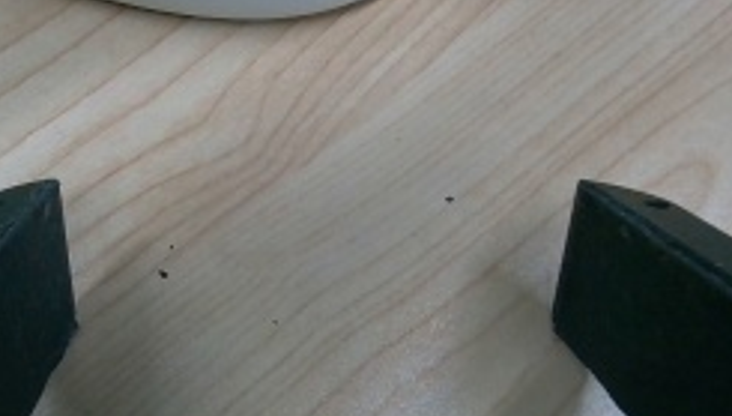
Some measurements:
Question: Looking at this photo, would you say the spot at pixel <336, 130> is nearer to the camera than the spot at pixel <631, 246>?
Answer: no

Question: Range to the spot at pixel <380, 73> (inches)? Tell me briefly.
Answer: Its depth is about 5 inches.

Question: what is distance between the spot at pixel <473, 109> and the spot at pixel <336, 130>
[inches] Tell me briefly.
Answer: Best guess: 1 inch.

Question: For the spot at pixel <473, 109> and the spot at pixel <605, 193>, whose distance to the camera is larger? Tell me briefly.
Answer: The more distant is the spot at pixel <473, 109>.

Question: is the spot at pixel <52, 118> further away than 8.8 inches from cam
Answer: no

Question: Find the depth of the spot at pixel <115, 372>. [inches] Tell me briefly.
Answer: Somewhere near 4 inches.

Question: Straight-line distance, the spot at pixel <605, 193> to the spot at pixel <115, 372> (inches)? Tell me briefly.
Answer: roughly 3 inches

